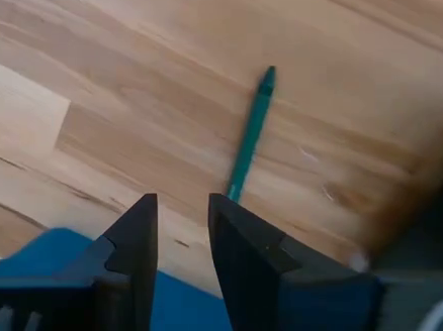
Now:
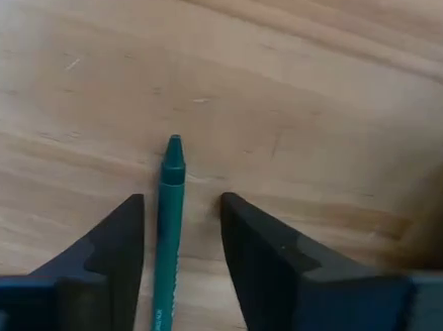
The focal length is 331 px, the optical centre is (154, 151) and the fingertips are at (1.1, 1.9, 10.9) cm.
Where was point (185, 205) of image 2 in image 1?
[267, 115]
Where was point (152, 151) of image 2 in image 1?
[255, 76]
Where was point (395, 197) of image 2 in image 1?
[414, 139]
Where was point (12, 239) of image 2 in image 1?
[152, 120]
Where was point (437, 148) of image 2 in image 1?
out of view
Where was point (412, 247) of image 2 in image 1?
[423, 182]
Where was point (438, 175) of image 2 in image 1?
out of view
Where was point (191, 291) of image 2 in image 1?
[255, 183]
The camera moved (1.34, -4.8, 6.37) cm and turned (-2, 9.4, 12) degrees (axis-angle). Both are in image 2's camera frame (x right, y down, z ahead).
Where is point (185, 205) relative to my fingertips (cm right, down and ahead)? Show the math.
Same point in image 1: (267, 115)
Lens distortion: small
Without the rotation = (267, 115) rotated by (2, -9.4, -12) degrees = (199, 88)
Parallax in y = 88 − 205 = -117 px
Pixels from centre = 88 − 151 = -63 px
Depth = (focal length × move down − pixels from centre × move ahead) / parallax = (331 × (-4.8) − (-63) × 6.37) / (-117) = (-1588.8 − (-401.31)) / (-117) = -1187.49 / (-117) = 10.1 cm
Right of the camera = (x − centre x) × depth / focal length = (185 − 154) × 10.1 / 331 = 0.9 cm
Down from the camera = (y − centre y) × depth / focal length = (205 − 151) × 10.1 / 331 = 1.6 cm
From the fingertips = (right, down, depth) − fingertips = (0.9, 1.6, 10.1) − (1.1, 1.9, 10.9) = (-0.2, -0.3, -0.8) cm
Between the fingers? yes
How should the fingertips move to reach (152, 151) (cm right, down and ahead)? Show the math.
Same point in image 1: (255, 76)
Lens distortion: small
Without the rotation = (255, 76) rotated by (2, -9.4, -12) degrees = (181, 53)
Parallax in y = 53 − 151 = -98 px
Pixels from centre = 53 − 151 = -98 px
Depth = (focal length × move down − pixels from centre × move ahead) / parallax = (331 × (-4.8) − (-98) × 6.37) / (-98) = (-1588.8 − (-624.26)) / (-98) = -964.54 / (-98) = 9.8 cm
Right of the camera = (x − centre x) × depth / focal length = (152 − 154) × 9.8 / 331 = -0.1 cm
Down from the camera = (y − centre y) × depth / focal length = (151 − 151) × 9.8 / 331 = 0.0 cm
From the fingertips = (right, down, depth) − fingertips = (-0.1, 0.0, 9.8) − (1.1, 1.9, 10.9) = (-1.2, -1.9, -1.1) cm
Between the fingers? no
